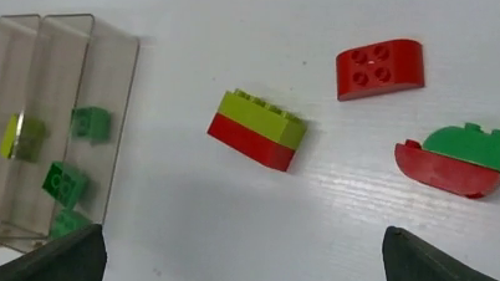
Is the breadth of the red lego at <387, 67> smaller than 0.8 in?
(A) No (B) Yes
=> A
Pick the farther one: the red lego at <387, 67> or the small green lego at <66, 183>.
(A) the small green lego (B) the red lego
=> A
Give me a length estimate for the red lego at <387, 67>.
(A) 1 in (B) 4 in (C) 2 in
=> C
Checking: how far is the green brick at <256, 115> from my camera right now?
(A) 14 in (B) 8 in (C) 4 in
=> A
